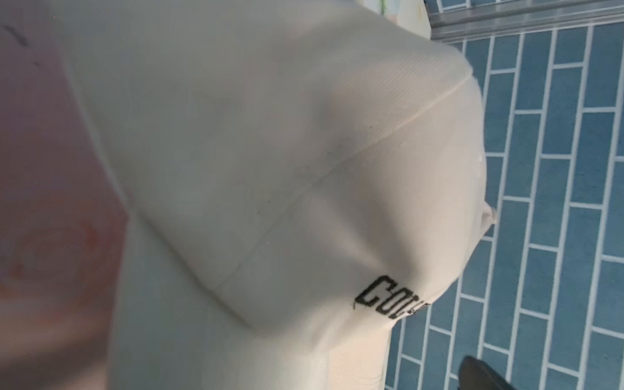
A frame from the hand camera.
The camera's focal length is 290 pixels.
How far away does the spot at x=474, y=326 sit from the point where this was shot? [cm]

44.0 centimetres.

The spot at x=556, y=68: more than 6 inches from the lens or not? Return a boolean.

True

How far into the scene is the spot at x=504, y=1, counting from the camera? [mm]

423 millimetres.

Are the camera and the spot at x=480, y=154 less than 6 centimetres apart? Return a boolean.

False

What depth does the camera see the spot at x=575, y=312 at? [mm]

374 millimetres.

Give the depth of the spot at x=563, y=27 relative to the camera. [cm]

40.3 centimetres.

